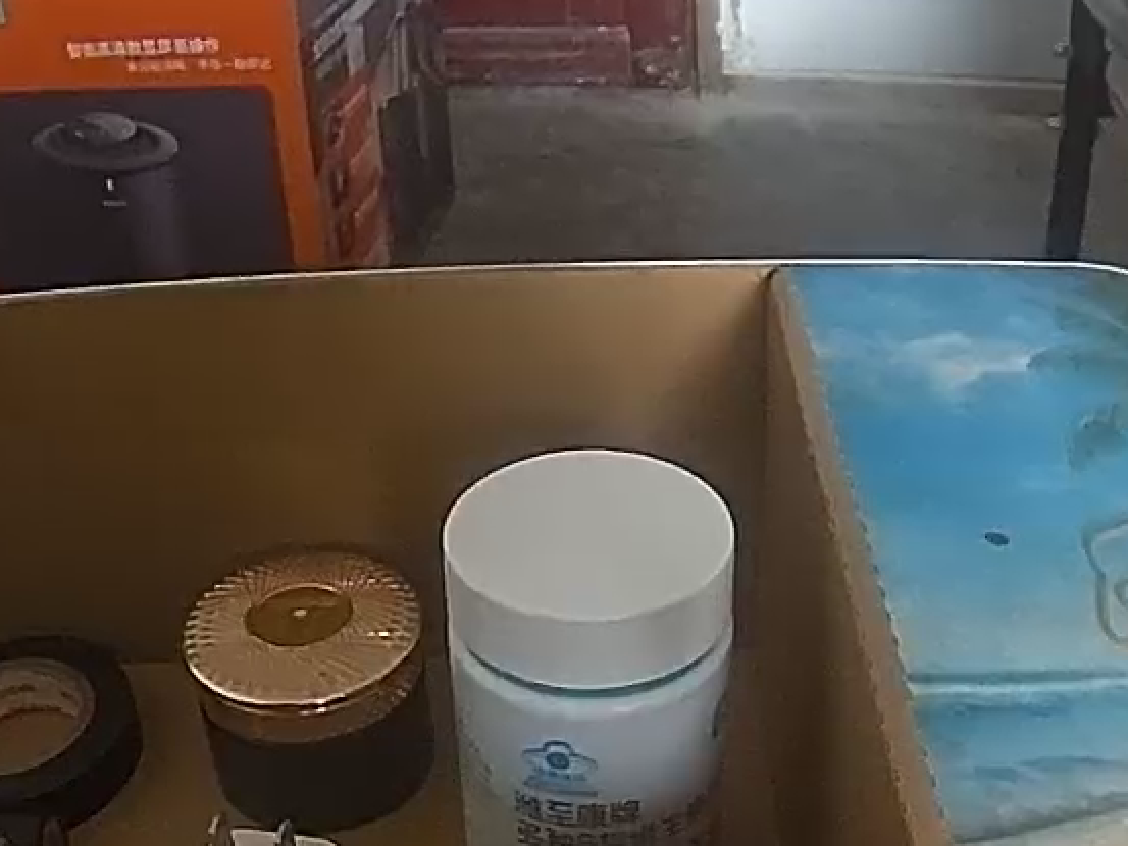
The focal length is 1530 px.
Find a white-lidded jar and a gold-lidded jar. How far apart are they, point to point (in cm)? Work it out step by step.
White-lidded jar: pixel (588, 563), depth ~ 25.7 cm
Gold-lidded jar: pixel (304, 647), depth ~ 34.1 cm
Difference across the image ~ 5.9 cm
Depth difference = 34.1 - 25.7 = 8.4 cm
Total distance = sqrt(difference across the image**2 + depth difference**2) = sqrt(5.9**2 + 8.4**2) = 10.3 cm
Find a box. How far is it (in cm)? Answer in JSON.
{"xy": [215, 86], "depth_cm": 131.1}
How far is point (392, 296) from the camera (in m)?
0.34
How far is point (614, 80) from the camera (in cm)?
203.0
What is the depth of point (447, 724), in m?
0.38
